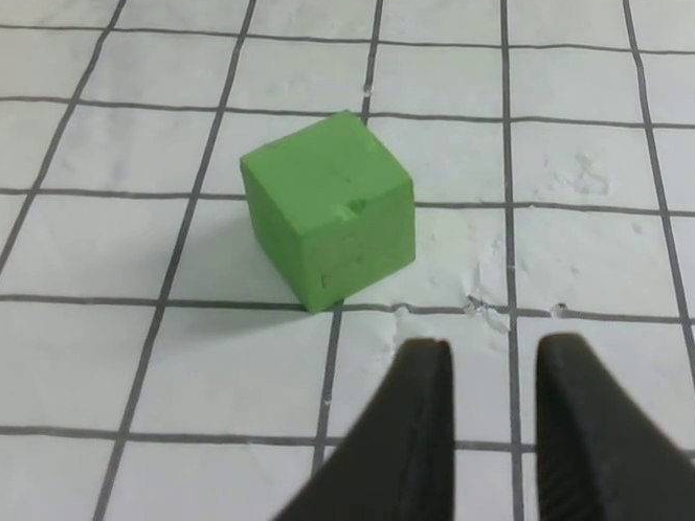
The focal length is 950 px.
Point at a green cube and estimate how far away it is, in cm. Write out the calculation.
Position in the image: (329, 184)
Opposite edges: (296, 133), (371, 283)
Size in the image = √((371 - 296)² + (283 - 133)²) = 168 px
True size ≈ 4.6 cm
Depth = focal length × true size / size in the image = 950 × 4.6 / 168 = 26.0 cm
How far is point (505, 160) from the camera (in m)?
0.307
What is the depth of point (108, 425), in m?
0.236
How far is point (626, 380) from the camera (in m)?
0.249
